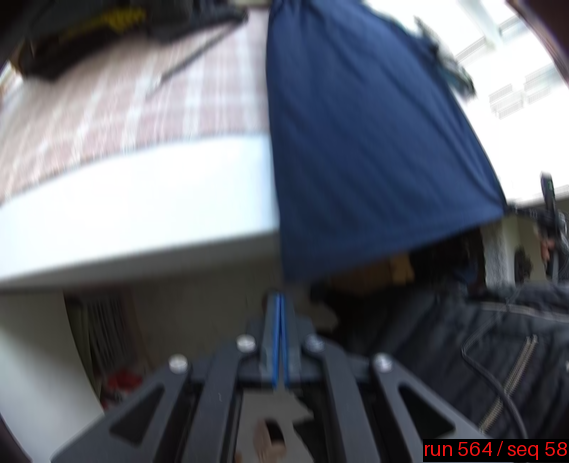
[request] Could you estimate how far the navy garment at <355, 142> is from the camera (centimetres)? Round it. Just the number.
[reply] 17
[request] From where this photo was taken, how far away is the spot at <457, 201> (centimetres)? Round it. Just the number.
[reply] 19
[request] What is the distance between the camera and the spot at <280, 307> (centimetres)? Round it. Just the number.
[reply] 11
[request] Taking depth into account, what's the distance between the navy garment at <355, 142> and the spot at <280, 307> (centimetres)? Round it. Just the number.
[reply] 15
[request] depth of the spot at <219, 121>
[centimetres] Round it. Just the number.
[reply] 14
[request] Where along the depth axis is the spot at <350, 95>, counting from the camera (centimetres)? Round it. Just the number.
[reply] 17
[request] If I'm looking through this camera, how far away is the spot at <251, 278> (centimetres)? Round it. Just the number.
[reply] 102
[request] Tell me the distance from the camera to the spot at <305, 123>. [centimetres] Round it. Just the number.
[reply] 16
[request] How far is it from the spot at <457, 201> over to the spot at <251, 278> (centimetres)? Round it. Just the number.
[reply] 93
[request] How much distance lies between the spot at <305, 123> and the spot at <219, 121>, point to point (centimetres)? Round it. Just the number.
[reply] 7
